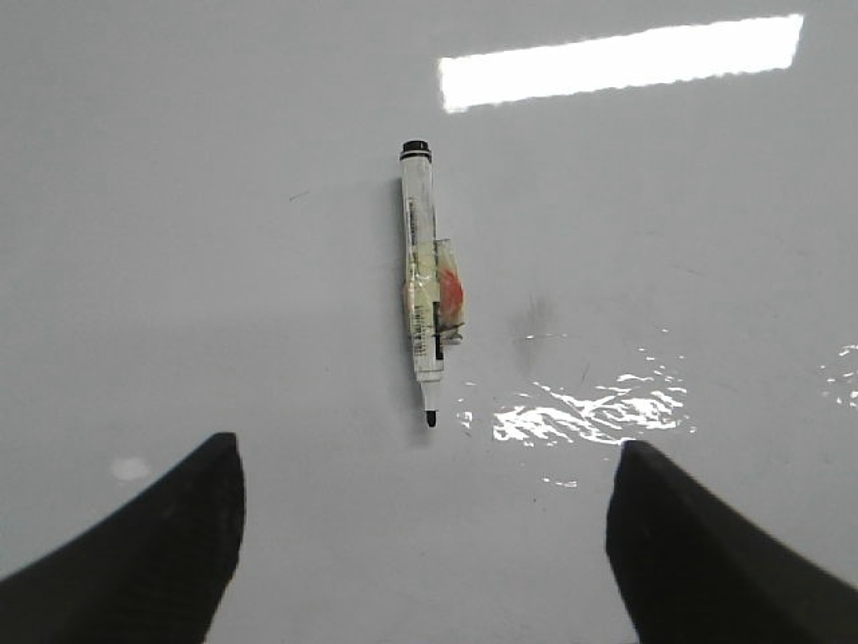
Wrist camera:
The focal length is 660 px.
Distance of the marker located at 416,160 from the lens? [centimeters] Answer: 32 cm
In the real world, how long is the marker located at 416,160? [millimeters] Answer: 134 mm
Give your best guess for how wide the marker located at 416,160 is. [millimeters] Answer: 16 mm
